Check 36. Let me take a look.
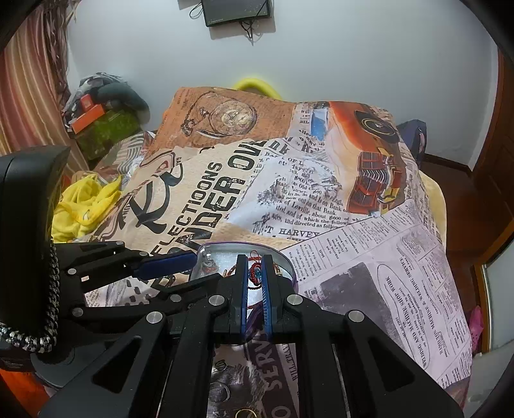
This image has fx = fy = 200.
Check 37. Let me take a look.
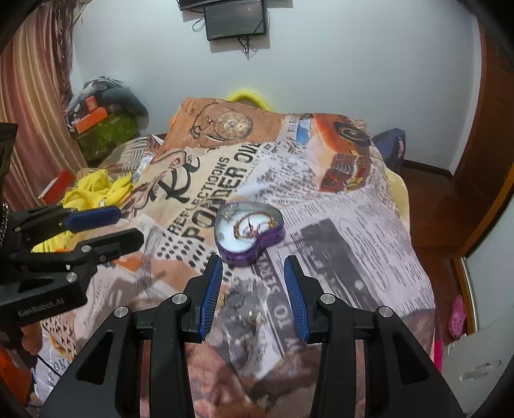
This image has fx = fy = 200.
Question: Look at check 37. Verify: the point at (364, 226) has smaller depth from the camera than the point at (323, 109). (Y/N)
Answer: Y

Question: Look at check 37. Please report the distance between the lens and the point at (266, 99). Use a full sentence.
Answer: The distance from the camera to the point at (266, 99) comes out to 1257 millimeters.

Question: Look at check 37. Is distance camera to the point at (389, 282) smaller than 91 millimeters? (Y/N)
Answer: N

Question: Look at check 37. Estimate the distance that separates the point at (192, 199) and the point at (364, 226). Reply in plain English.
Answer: Straight-line distance, the point at (192, 199) to the point at (364, 226): 302 millimeters.

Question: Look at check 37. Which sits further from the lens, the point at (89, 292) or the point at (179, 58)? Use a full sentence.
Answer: Measured from the camera, the farther of the point at (179, 58) and the point at (89, 292) is the point at (179, 58).

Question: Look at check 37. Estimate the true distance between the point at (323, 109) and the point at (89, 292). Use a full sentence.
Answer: The direct distance between the point at (323, 109) and the point at (89, 292) works out to 1545 millimeters.

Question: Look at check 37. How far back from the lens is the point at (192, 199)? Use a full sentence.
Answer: The distance between the lens and the point at (192, 199) is 358 millimeters.

